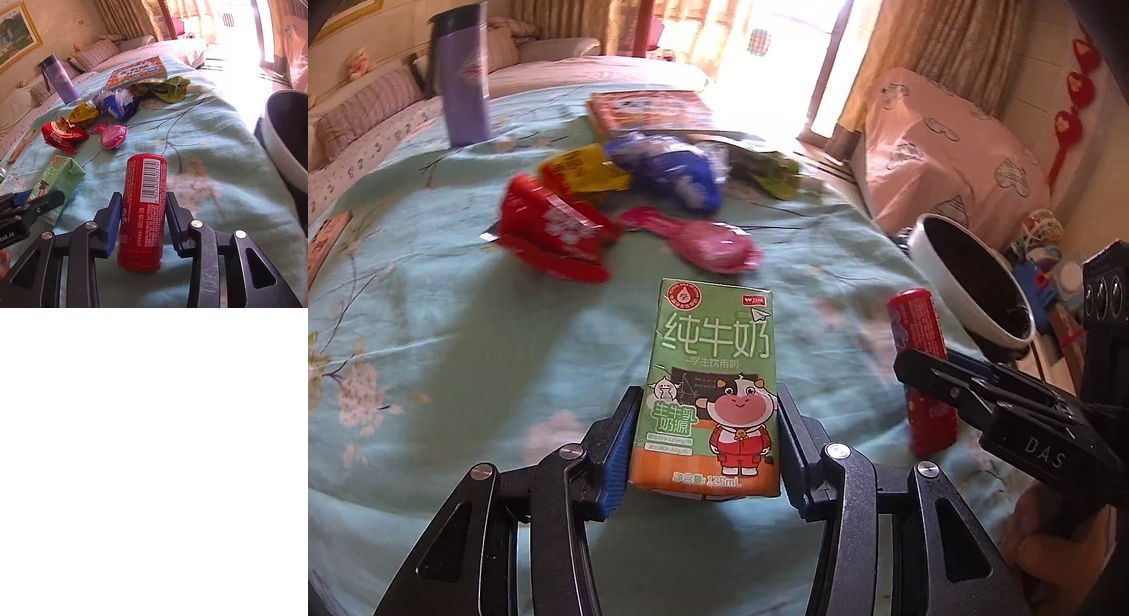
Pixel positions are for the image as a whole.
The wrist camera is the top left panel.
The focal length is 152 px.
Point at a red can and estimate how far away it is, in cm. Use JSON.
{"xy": [142, 210], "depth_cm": 9.7}
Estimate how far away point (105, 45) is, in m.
1.81
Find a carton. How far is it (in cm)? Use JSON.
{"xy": [58, 182], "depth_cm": 15.4}
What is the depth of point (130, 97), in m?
0.25
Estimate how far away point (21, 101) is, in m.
1.47
